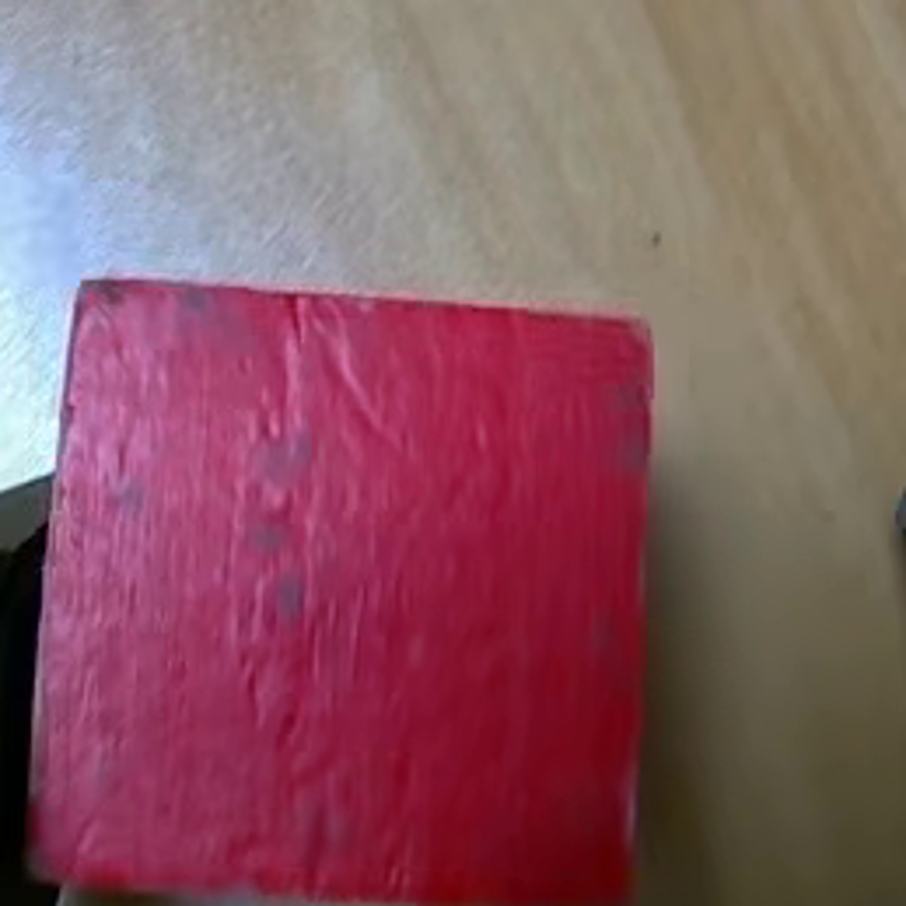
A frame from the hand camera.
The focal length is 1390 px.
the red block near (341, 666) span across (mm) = 39
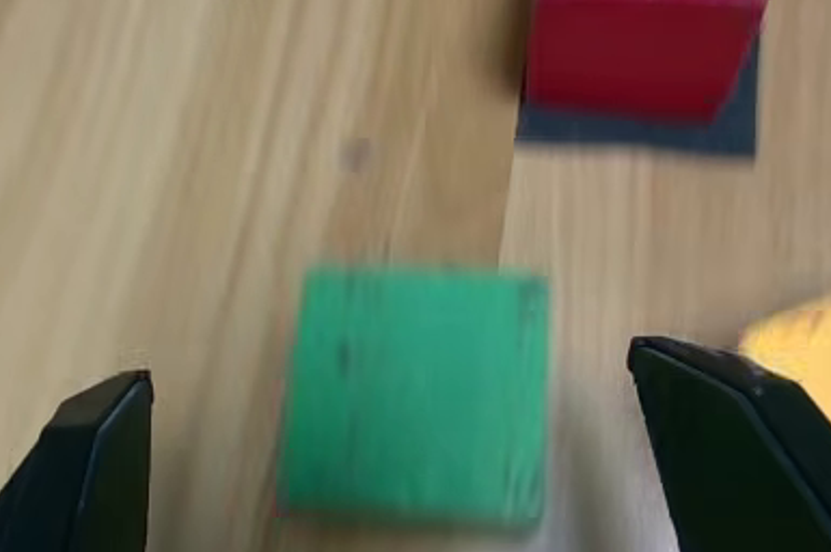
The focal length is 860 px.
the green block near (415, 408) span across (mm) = 42
